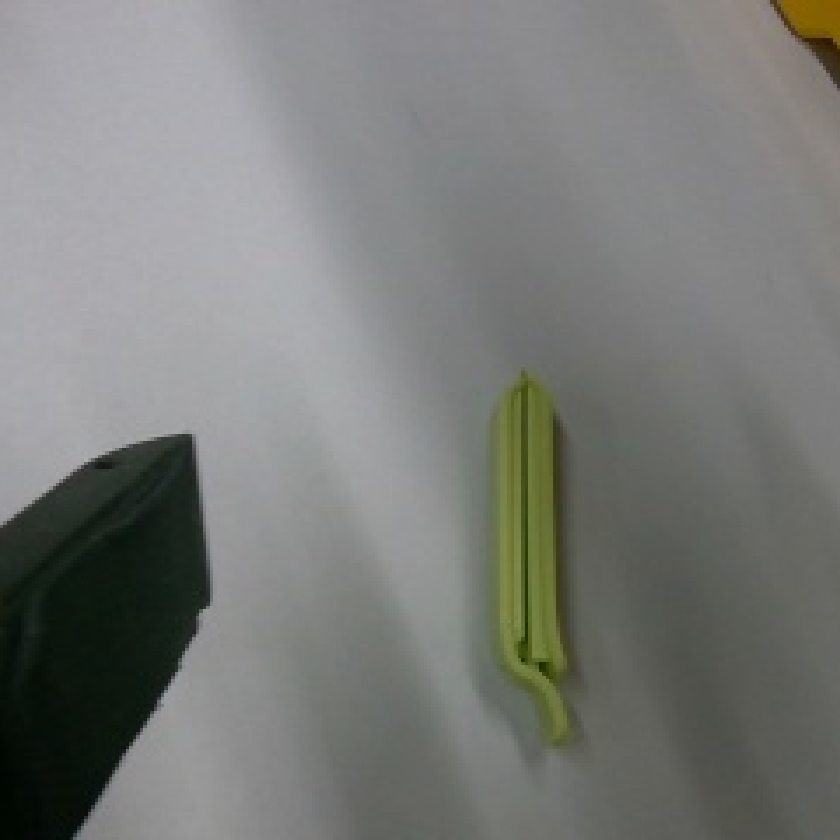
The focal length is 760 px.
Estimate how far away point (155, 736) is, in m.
0.129
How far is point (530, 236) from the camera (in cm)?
17.2
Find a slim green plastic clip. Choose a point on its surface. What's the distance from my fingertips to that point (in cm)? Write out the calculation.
Where the fingertips would meet: at (545, 463), depth ≈ 11.2 cm
Slim green plastic clip: at (530, 533), depth ≈ 13.8 cm
Ahead = object depth - fingertip depth = 13.8 - 11.2 = 2.6 cm
Right of the fingertips ≈ -0.1 cm
Down from the fingertips ≈ 1.4 cm
Total distance = sqrt(ahead^2 + right^2 + down^2) = sqrt(2.6^2 + (-0.1)^2 + 1.4^2) = 3.0 cm
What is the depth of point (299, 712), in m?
0.133
